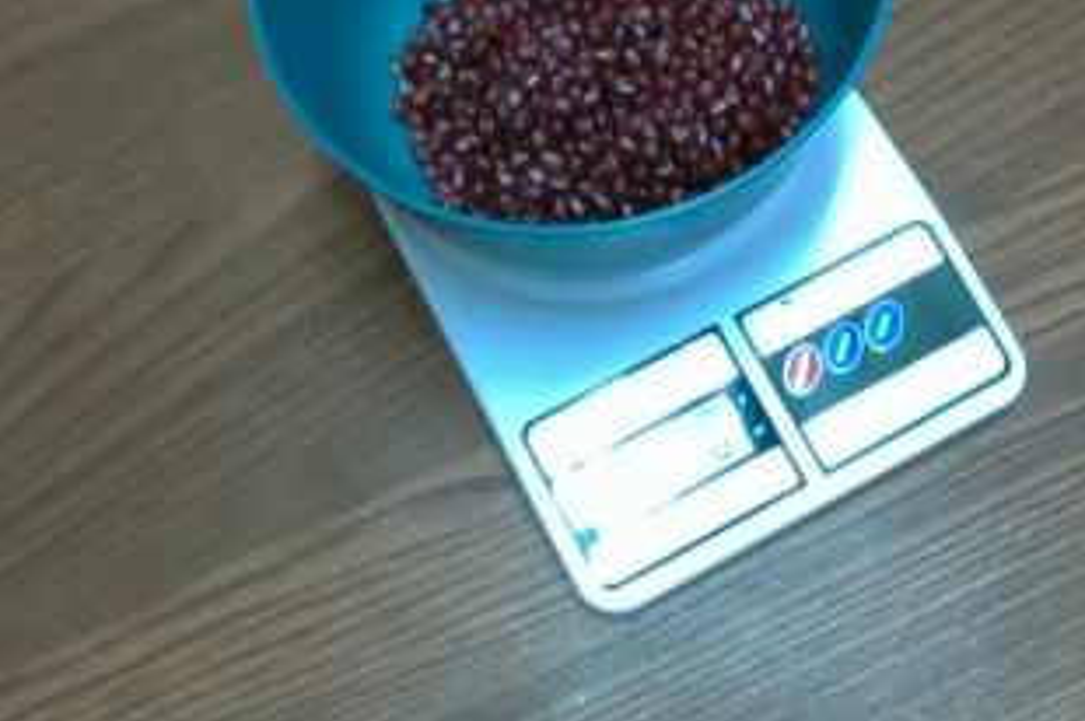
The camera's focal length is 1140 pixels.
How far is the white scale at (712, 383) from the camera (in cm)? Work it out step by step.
True size ≈ 15.2 cm
Edges: (486, 418), (922, 192)
Size in the image = √((922 - 486)² + (418 - 192)²) = 491 px
Depth = focal length × true size / size in the image = 1140 × 15.2 / 491 = 35.3 cm
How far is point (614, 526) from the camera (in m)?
0.336
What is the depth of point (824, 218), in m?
0.354
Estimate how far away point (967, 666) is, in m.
0.338
